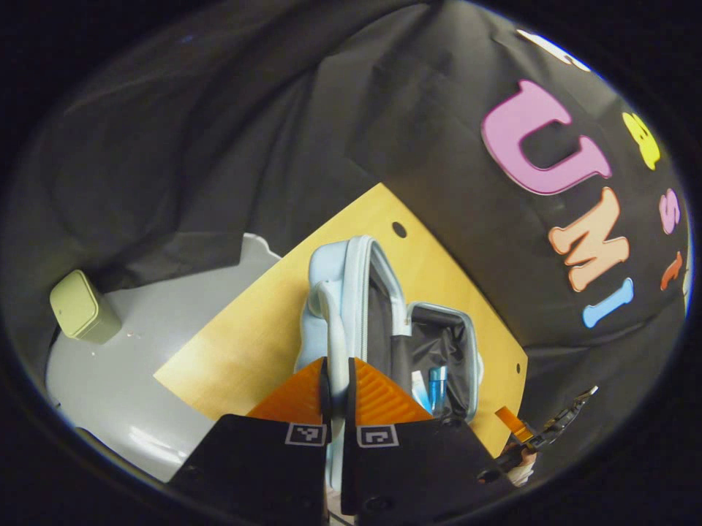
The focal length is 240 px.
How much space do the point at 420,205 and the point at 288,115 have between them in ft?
1.659

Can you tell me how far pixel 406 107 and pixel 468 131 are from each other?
171mm

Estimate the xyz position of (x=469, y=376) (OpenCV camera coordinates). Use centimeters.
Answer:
(26.3, 28.2, 41.2)

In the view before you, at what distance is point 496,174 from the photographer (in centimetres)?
47.9

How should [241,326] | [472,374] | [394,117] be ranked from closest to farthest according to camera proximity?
[241,326] → [472,374] → [394,117]

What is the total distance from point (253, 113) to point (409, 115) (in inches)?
16.31

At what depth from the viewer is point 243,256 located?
3.568 ft

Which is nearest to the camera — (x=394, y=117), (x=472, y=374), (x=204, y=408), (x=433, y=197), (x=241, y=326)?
(x=204, y=408)

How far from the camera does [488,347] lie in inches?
26.21

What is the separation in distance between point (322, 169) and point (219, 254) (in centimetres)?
62.7

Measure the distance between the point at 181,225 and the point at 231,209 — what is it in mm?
199

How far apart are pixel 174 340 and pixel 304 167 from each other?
920mm

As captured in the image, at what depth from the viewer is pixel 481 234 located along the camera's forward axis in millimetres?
615

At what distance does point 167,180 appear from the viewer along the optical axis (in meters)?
0.420

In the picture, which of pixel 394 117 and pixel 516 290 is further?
pixel 516 290

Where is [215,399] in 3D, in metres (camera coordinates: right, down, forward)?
(-0.168, 0.195, 0.208)

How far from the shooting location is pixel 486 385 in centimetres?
60.3

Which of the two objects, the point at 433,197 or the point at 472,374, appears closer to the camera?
the point at 472,374

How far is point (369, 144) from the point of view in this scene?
0.592 m

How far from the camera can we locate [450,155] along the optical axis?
1.687 ft

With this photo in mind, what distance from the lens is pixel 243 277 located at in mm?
1036

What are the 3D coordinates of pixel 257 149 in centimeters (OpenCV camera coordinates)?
(-28.5, -39.9, 60.0)

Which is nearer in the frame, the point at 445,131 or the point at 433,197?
the point at 445,131
